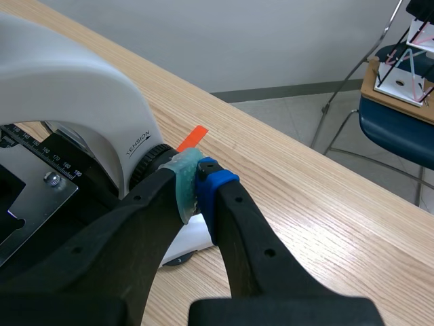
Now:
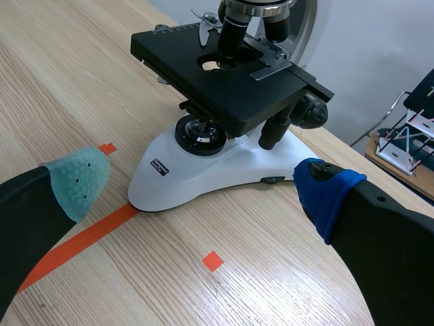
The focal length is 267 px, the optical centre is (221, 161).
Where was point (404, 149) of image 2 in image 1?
[411, 72]
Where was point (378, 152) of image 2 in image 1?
[377, 86]
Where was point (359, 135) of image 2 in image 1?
[358, 58]
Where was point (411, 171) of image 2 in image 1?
[421, 101]
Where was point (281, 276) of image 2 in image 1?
out of view
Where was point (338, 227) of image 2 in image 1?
on the gripper
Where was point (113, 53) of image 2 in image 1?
out of view
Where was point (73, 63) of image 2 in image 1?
out of view
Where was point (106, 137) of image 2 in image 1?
out of view
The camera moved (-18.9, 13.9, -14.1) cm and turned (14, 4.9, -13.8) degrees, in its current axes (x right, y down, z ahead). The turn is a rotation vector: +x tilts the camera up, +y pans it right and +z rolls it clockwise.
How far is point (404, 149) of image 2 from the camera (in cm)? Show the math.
In image 1: (411, 72)
Lens distortion: small
With the camera's turn undone = (411, 72) rotated by (-14, -4.9, 13.8) degrees = (381, 183)
Disparity in y = 183 − 149 = 34 px
Pixels from centre = 183 − 161 = 22 px
Depth = (focal length × move down − pixels from centre × move ahead) / disparity = (267 × 13.9 − 22 × (-14.1)) / 34 = (3711.3 − (-310.2)) / 34 = 4021.5 / 34 = 118.3 cm
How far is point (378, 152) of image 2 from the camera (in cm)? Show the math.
In image 1: (377, 86)
Lens distortion: small
With the camera's turn undone = (377, 86) rotated by (-14, -4.9, 13.8) degrees = (350, 188)
Disparity in y = 188 − 152 = 36 px
Pixels from centre = 188 − 161 = 27 px
Depth = (focal length × move down − pixels from centre × move ahead) / disparity = (267 × 13.9 − 27 × (-14.1)) / 36 = (3711.3 − (-380.7)) / 36 = 4092 / 36 = 113.7 cm
